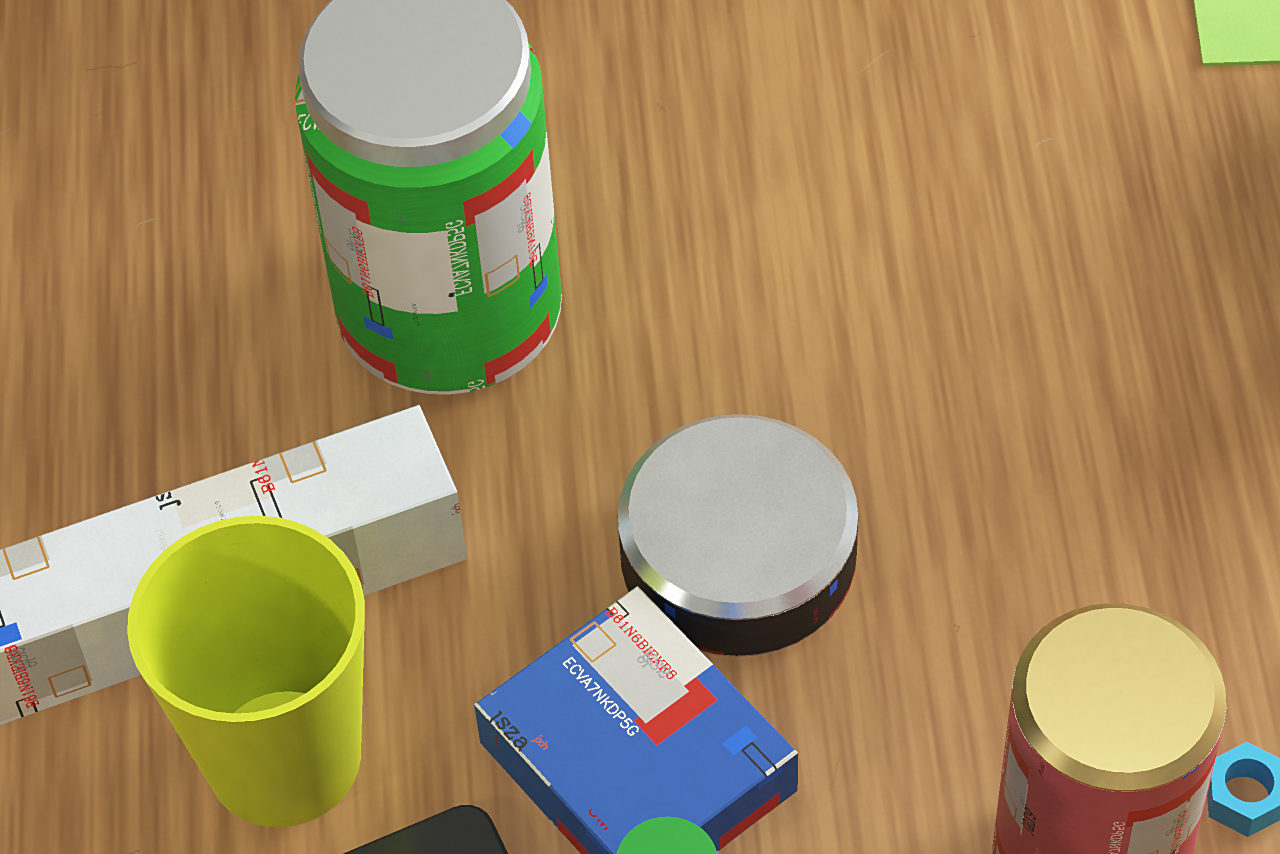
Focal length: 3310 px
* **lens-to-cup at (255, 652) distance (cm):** 114.9
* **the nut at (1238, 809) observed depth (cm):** 112.0
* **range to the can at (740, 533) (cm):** 116.2
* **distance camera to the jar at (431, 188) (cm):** 112.9
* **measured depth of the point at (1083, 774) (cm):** 101.1
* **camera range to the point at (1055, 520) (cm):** 120.1
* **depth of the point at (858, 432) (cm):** 122.5
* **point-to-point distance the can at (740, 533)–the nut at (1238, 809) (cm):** 19.5
